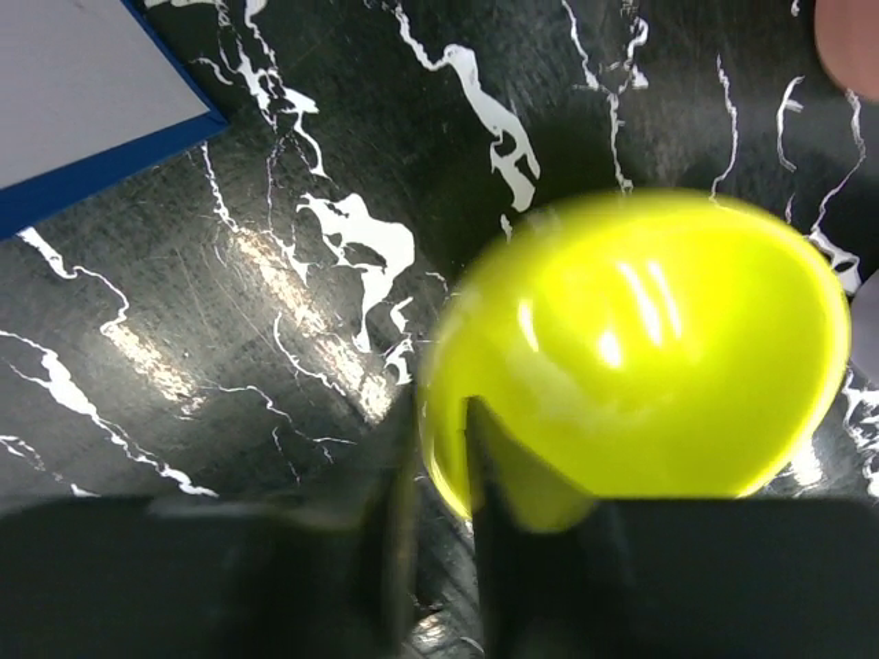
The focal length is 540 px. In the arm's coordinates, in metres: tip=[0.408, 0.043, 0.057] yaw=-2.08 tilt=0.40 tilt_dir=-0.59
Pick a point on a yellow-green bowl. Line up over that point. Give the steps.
Yellow-green bowl: at (651, 337)
Spot straight below the gripper: (438, 405)
Gap right in the picture ≈ 0.068 m
Gap up in the picture ≈ 0.007 m
Picture right, in the arm's axes = (cos(yaw), sin(yaw)) = (cos(-2.08), sin(-2.08)) = (-0.487, -0.873)
Picture up, in the arm's axes = (-sin(yaw), cos(yaw)) = (0.873, -0.487)
Move = gap right × picture right + gap up × picture up = 0.068 × (-0.487, -0.873) + 0.007 × (0.873, -0.487) = (-0.027, -0.063) m
New position = tip + move = (0.408, 0.043) + (-0.027, -0.063) = (0.381, -0.020) m
Length of the move = √((-0.027)² + (-0.063)²) = 0.069 m
Lined up to begin with (within 0.02 m)? 0.069 ≥ 0.02, so no
